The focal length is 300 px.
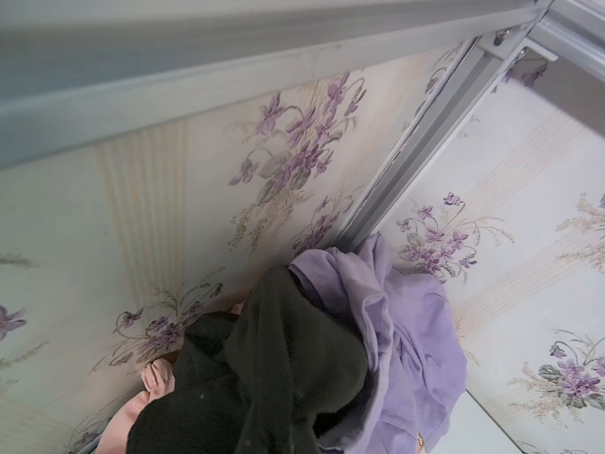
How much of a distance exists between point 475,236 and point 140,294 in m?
0.422

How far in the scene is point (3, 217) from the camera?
9.7 centimetres

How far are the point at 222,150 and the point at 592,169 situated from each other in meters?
0.392

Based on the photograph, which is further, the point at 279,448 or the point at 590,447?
the point at 590,447

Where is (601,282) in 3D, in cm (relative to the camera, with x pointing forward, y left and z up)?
(36.9, -33.5, -6.0)

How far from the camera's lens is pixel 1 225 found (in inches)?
3.87

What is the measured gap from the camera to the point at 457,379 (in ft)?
1.364

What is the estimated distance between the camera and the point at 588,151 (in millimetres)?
342

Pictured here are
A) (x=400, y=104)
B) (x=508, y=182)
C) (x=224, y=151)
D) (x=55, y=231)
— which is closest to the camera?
(x=55, y=231)

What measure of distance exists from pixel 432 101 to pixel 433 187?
14.0 cm

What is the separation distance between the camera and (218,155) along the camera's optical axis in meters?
0.158

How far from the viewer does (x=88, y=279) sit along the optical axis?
0.150 metres

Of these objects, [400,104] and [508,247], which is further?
[508,247]

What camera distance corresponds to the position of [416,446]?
1.138ft

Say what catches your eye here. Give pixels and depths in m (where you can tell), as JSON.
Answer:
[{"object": "black cloth", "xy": [249, 392]}, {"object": "salmon-pink cloth", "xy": [115, 448], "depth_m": 0.273}, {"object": "lilac cloth", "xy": [412, 345], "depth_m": 0.406}]

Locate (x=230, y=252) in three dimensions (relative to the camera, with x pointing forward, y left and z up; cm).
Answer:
(25.4, 6.3, -2.1)

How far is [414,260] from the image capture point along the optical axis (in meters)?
0.499

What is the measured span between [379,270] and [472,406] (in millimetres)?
244
